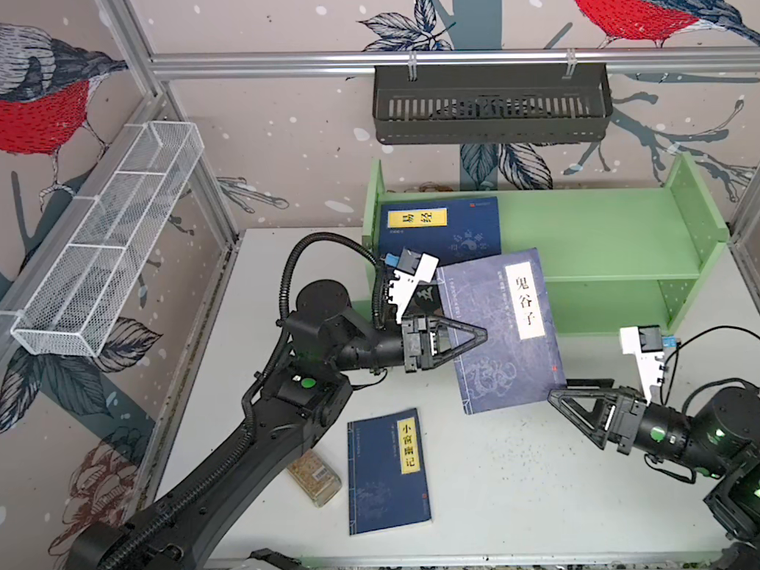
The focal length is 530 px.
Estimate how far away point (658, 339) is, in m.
0.616
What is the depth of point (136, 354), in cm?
93.7
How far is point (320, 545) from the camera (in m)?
0.823
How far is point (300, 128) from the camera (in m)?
1.072
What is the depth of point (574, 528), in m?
0.828
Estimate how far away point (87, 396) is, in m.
0.811
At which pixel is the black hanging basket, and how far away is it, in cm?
(568, 101), 94.9 cm
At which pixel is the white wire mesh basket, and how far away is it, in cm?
(95, 274), 74.9 cm
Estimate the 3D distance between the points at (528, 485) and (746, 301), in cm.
60.9
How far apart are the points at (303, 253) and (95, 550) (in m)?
0.310
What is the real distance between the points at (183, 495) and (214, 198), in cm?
85.4
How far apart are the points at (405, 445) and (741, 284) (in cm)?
78.1
